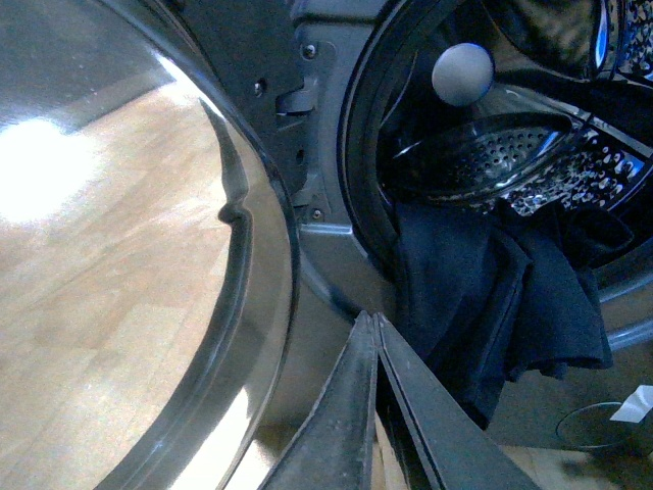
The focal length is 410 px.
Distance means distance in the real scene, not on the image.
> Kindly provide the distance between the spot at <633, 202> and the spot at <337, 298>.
39.2 cm
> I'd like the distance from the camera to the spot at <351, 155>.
37.7 cm
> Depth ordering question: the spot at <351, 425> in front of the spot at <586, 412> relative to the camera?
Yes
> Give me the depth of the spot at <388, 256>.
44.9 cm
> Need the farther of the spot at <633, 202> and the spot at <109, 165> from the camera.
The spot at <633, 202>
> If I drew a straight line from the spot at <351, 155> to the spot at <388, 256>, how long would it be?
12.7 cm
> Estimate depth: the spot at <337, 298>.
47.0 cm
